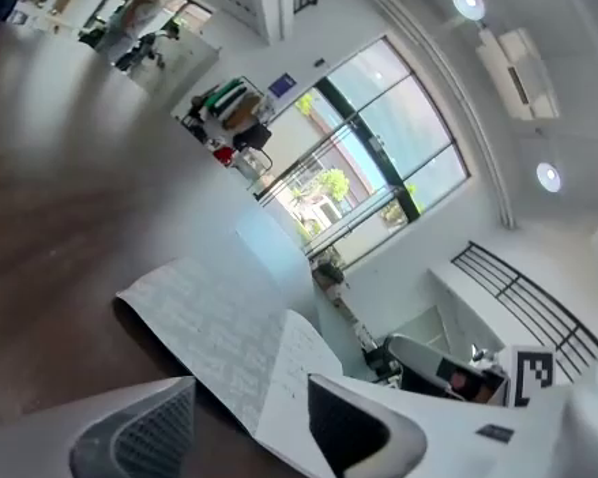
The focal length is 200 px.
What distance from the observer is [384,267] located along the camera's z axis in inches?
187.76

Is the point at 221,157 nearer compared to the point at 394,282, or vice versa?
the point at 221,157

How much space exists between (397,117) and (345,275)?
3.626 metres

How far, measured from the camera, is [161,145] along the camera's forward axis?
1.114ft

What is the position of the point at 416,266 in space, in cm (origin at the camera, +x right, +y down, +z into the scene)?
(283.5, 56.9, 480.8)

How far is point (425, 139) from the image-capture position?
4.353 m

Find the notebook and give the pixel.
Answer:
[218, 326]

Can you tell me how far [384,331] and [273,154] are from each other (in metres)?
5.277

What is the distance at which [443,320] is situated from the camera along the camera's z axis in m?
5.365

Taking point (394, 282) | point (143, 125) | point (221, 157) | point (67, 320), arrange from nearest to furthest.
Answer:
point (67, 320)
point (143, 125)
point (221, 157)
point (394, 282)

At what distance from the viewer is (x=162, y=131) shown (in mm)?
382

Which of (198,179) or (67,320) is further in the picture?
(198,179)

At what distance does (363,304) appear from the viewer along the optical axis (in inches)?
195.88

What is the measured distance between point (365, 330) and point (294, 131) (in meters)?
4.996

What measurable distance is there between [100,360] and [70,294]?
0.056 m

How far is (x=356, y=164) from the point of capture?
14.683 feet

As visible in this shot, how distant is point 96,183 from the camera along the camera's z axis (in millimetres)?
161

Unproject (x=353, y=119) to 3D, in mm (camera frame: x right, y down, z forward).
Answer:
(1159, -2445, 4104)
